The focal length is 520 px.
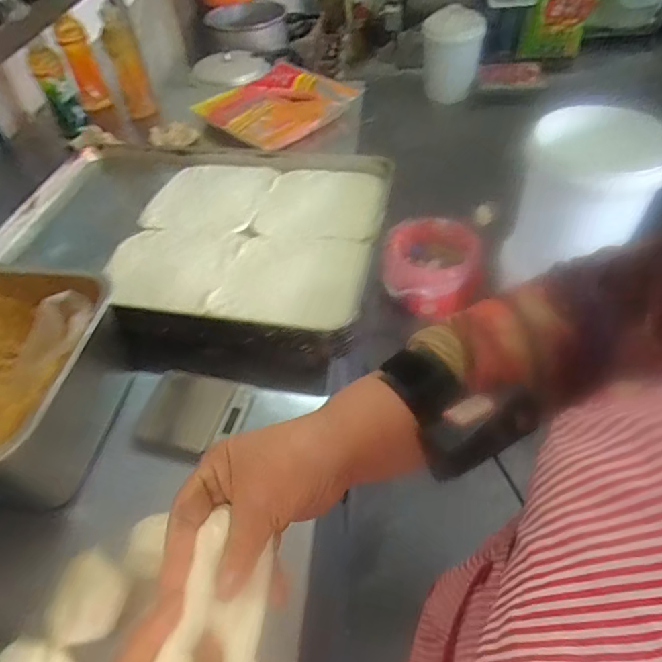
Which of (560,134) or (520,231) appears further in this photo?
(520,231)

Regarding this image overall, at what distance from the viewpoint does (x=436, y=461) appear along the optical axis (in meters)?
0.292

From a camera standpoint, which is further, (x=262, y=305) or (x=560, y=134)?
(x=560, y=134)

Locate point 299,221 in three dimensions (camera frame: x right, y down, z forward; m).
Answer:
(-0.051, -0.177, 0.838)

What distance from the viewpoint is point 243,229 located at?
828 mm

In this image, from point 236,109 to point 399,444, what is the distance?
1.024 meters

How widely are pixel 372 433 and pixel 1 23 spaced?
0.873 m

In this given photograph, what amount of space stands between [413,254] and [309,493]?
60.71 inches

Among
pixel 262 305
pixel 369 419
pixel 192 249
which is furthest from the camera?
pixel 192 249

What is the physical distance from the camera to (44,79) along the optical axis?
1024 millimetres

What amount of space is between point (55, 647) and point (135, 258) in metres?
0.502

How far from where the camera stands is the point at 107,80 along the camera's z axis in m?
1.204

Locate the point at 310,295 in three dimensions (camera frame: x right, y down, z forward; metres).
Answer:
(-0.028, -0.050, 0.722)

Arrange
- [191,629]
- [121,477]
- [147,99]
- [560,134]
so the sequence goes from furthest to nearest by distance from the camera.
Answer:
[560,134] → [147,99] → [121,477] → [191,629]

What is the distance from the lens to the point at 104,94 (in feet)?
4.160

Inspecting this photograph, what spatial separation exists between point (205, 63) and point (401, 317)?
1.089 metres

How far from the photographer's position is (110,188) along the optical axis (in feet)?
3.040

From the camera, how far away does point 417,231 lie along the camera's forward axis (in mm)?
1725

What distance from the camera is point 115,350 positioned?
0.653m

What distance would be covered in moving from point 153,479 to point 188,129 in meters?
0.811

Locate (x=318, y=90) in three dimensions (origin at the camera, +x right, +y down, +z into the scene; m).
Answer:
(-0.029, -0.564, 1.219)

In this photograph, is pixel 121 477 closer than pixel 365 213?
Yes

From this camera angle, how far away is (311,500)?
0.291 metres
